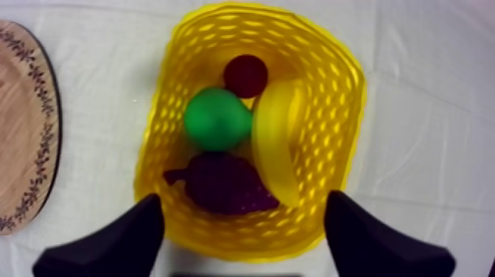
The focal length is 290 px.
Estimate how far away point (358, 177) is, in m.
0.353
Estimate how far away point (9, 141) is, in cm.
27.0
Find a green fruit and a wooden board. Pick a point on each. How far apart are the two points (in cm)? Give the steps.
Green fruit: pixel (217, 116), depth ~ 26.2 cm
Wooden board: pixel (29, 102), depth ~ 26.8 cm
Offset in the image plane ~ 24.3 cm
Depth offset = 26.8 - 26.2 = 0.6 cm
Distance = sqrt(offset in the image plane**2 + depth offset**2) = sqrt(24.3**2 + 0.6**2) = 24.3 cm
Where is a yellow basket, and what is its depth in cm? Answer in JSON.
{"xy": [227, 30], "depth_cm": 25.6}
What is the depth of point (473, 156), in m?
0.397
